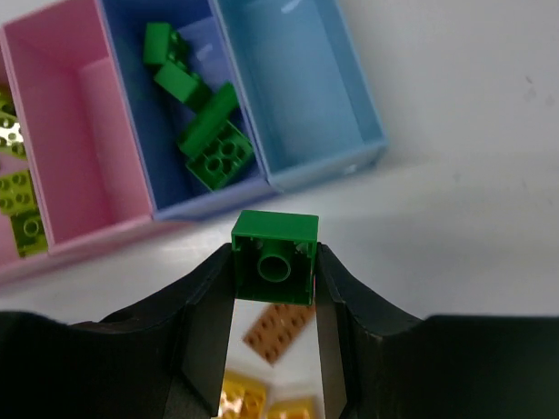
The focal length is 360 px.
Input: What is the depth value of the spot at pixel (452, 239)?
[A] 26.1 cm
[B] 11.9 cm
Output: [A]
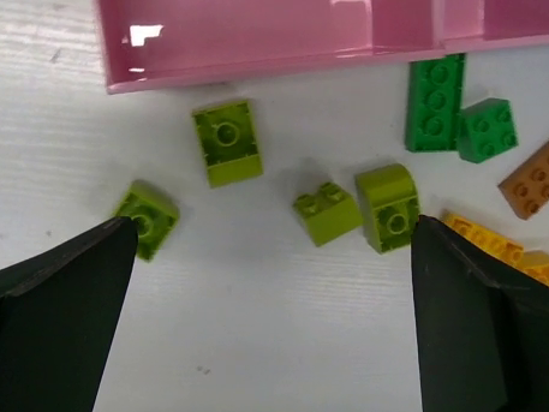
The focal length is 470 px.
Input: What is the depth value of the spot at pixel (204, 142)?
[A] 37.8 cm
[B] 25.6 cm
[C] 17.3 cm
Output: [B]
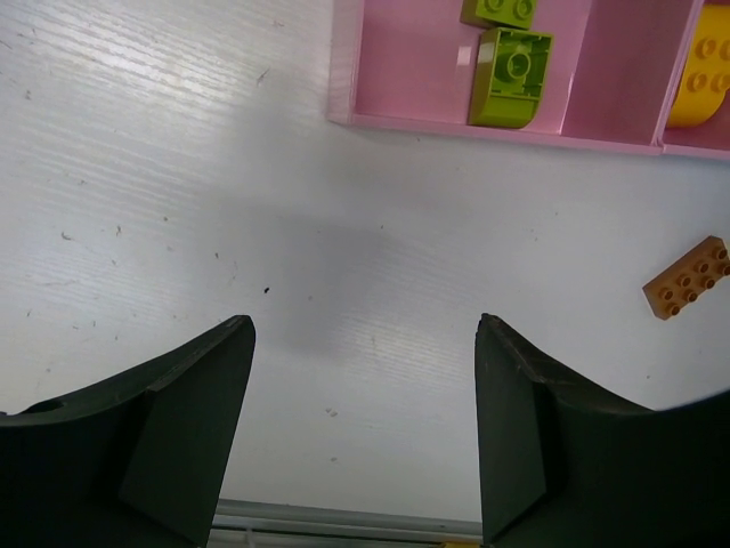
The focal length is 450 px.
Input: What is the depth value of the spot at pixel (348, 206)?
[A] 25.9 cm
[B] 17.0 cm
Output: [A]
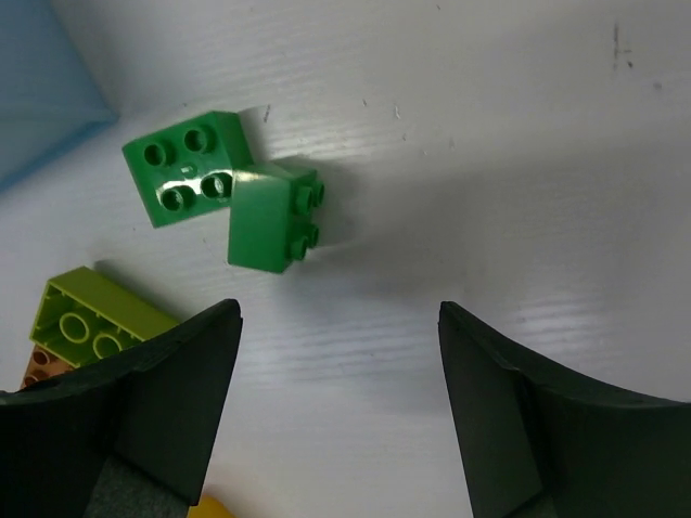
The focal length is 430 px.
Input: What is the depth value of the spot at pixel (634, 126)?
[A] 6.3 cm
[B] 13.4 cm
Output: [B]
